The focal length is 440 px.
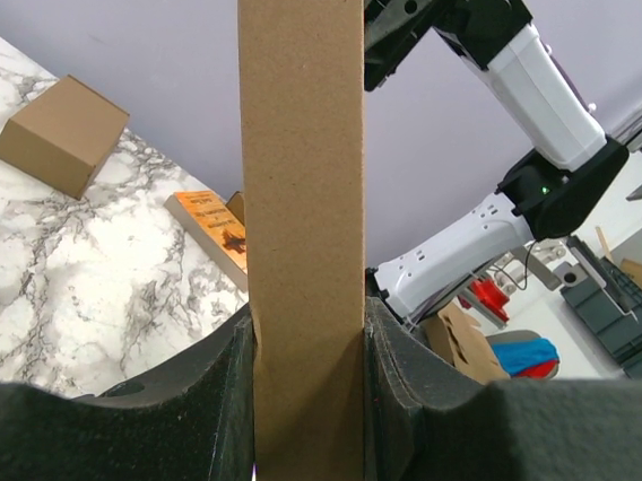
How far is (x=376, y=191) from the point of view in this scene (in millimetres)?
839

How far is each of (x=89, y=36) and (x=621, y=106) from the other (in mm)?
898

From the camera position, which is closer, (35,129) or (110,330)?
(110,330)

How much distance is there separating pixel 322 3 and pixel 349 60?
0.047ft

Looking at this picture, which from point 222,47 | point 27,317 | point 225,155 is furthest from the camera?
point 225,155

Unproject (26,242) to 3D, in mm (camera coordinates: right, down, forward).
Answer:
(-288, 2, 439)

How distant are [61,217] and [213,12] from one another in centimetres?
40.2

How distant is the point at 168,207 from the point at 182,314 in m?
0.197

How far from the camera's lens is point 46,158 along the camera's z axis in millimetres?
497

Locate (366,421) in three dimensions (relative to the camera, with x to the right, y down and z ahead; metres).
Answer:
(0.012, 0.049, 0.117)

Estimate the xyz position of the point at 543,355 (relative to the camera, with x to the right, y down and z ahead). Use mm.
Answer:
(965, 499, 1872)

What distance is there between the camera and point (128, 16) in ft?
2.288

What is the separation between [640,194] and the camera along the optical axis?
80.6 centimetres

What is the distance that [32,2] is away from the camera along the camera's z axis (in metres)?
0.688

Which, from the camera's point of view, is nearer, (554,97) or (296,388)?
(296,388)

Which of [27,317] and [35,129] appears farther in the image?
[35,129]

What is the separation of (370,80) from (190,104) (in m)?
0.532

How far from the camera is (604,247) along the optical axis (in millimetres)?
2766

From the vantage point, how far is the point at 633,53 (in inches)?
28.30

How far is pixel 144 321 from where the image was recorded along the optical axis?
0.470 meters

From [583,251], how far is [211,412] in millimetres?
795

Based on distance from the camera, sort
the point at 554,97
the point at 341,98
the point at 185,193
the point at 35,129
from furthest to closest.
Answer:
the point at 185,193
the point at 35,129
the point at 554,97
the point at 341,98

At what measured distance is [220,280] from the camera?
0.615 m
